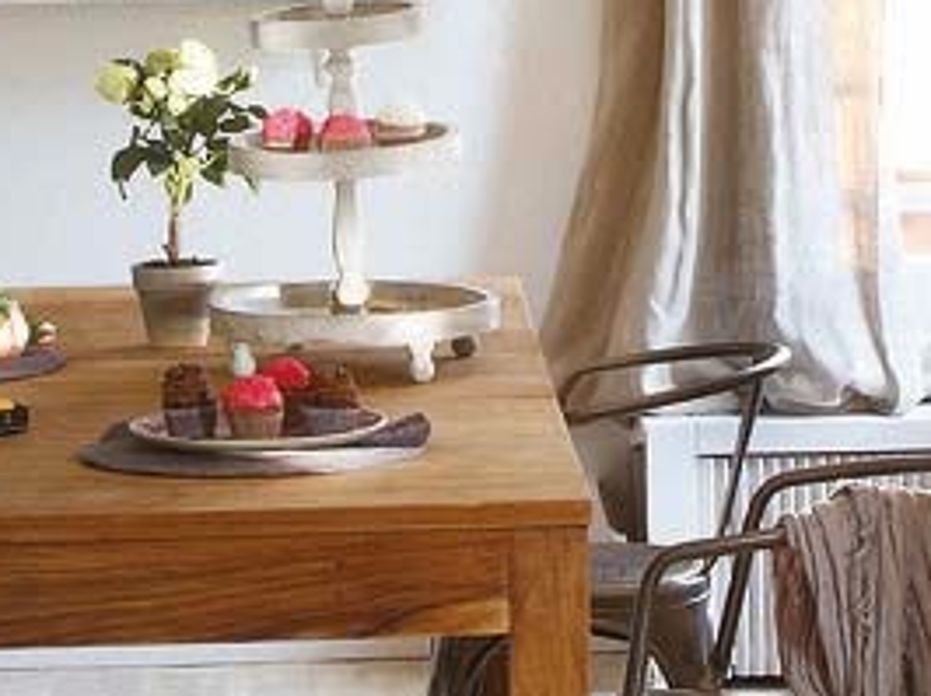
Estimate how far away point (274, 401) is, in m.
4.242
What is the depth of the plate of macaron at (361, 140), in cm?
523.0
